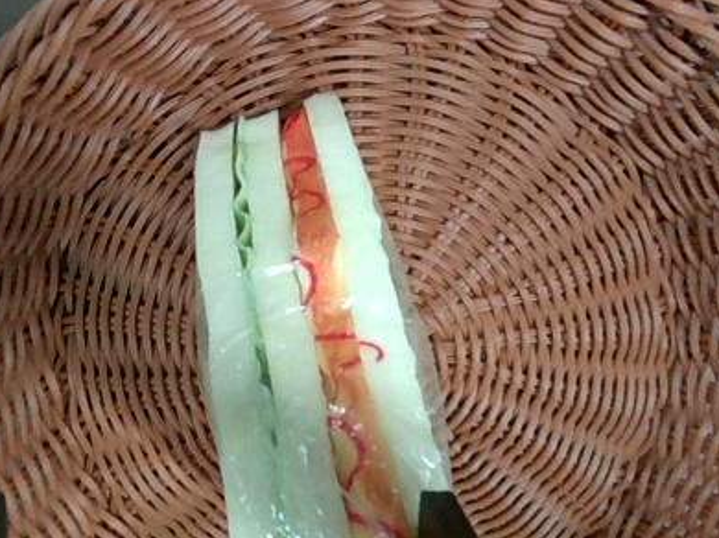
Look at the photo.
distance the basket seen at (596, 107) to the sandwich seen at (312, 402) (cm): 14.8
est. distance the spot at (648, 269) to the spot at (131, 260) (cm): 17.9
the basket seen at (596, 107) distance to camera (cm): 24.3
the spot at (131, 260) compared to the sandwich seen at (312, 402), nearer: sandwich seen at (312, 402)
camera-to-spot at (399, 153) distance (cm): 24.4
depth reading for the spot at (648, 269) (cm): 25.7
